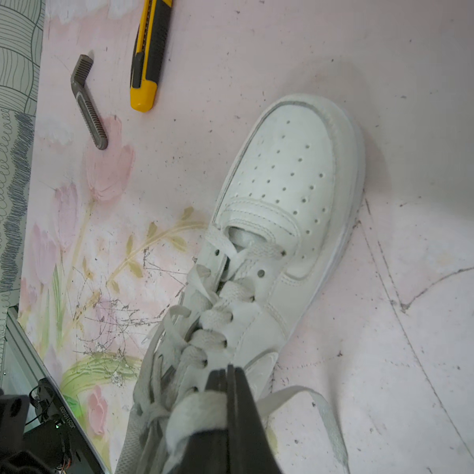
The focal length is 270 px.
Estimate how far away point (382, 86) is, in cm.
16.5
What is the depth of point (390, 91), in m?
0.162
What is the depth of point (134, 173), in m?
0.313
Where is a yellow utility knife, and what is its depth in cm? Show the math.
Position in the image: (146, 35)
Endpoints: (133, 52), (163, 57)
Size in pixels = sqrt((163 - 133)^2 + (57 - 52)^2) = 30 px
True size: about 3.1 cm
Distance = focal length * true size / size in pixels = 270 * 3.1 / 30 = 27.9 cm
